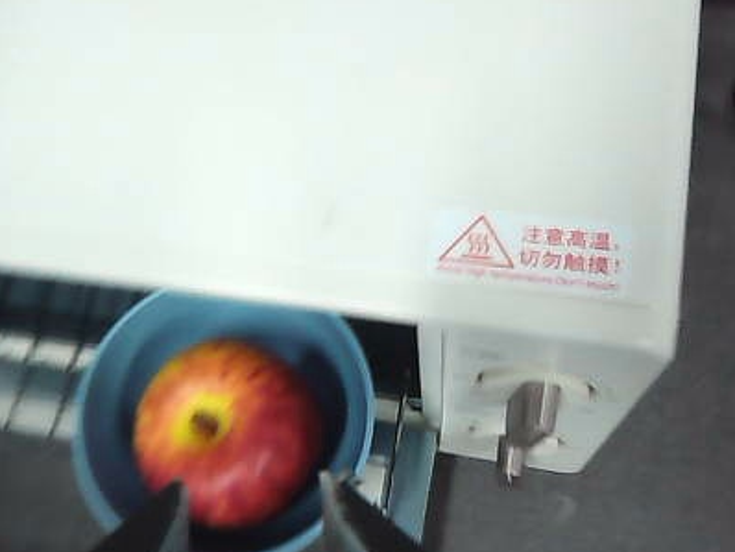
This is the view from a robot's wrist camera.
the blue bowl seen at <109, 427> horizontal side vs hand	left
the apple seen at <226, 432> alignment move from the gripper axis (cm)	1.3 to the left, then 6.9 down
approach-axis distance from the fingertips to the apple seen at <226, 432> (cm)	15.7
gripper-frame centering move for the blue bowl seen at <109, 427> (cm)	6.1 to the left, then 8.3 down
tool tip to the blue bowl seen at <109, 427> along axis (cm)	18.7
